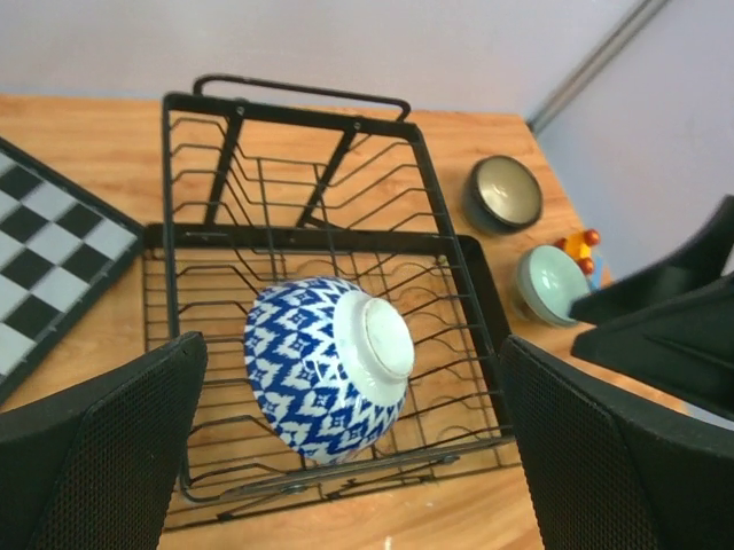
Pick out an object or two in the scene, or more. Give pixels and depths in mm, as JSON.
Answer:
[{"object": "dish rack", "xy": [304, 236], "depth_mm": 571}]

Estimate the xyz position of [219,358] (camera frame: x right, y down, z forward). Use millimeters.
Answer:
(-154, 87, 512)

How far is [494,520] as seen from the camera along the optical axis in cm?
55.2

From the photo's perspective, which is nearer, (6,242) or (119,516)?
(119,516)

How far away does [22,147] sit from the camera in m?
0.531

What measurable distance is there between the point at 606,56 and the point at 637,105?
0.333 ft

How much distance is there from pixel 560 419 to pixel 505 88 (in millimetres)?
875

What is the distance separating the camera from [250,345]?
0.264m

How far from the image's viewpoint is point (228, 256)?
0.567 meters

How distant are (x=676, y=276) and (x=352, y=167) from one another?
0.486 m

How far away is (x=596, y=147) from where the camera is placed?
89.7 cm

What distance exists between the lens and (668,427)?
0.078m

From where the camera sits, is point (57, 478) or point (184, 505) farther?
point (184, 505)

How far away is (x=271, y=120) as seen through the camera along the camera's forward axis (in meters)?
0.382

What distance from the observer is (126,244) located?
0.508m

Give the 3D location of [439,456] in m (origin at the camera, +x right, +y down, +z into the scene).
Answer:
(0.044, 0.111, 0.301)

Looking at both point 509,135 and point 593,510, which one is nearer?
point 593,510

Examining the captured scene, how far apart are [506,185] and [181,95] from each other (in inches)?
20.19
